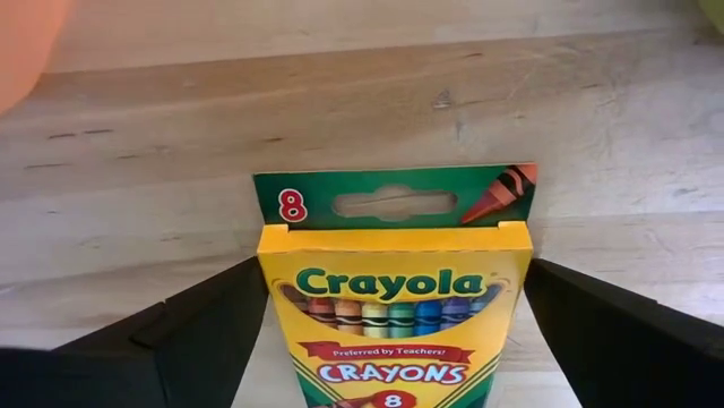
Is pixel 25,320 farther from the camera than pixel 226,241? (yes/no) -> yes
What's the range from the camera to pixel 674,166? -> 8.5cm
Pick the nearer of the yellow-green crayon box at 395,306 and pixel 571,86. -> pixel 571,86
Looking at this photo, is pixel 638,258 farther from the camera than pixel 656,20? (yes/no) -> yes
